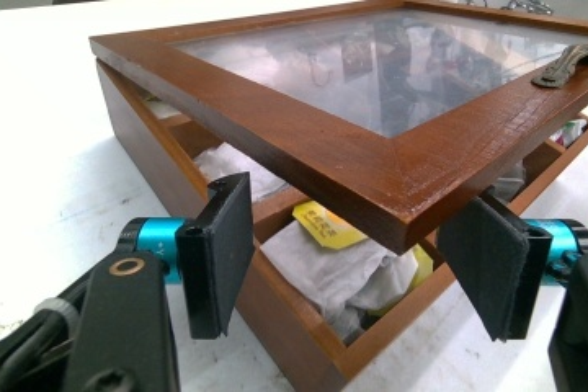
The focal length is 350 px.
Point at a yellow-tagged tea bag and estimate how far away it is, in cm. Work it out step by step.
Pixel: (335, 234)
Edges: (295, 206), (349, 244)
Apparent span = sqrt((349 - 295)**2 + (244 - 206)**2) = 66 px
Physical span ~ 2.6 cm
Distance = focal length * physical span / apparent span = 350 * 2.6 / 66 = 13.8 cm
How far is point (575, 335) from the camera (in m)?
0.064
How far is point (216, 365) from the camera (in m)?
0.143
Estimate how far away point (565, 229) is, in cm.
7.6
